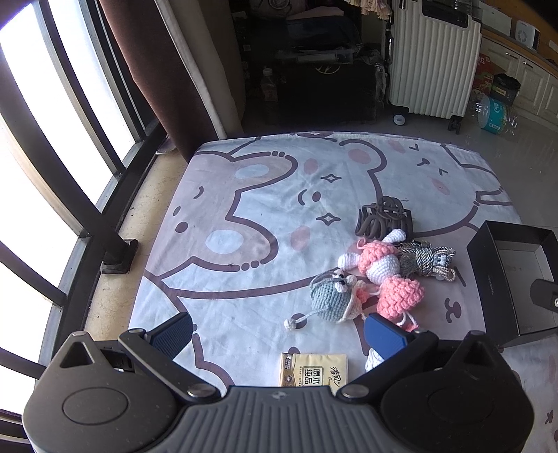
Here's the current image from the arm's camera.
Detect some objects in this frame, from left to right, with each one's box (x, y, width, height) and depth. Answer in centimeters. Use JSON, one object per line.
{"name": "clear plastic bottle", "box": [261, 68, 18, 56], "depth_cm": 74.8}
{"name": "tissue packet", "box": [279, 353, 69, 41], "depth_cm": 26.2}
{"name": "gray crochet toy", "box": [284, 270, 84, 60], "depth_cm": 28.2}
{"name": "pink crochet doll", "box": [338, 229, 86, 102], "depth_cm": 29.9}
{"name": "rope dog toy", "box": [397, 240, 59, 42], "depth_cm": 31.1}

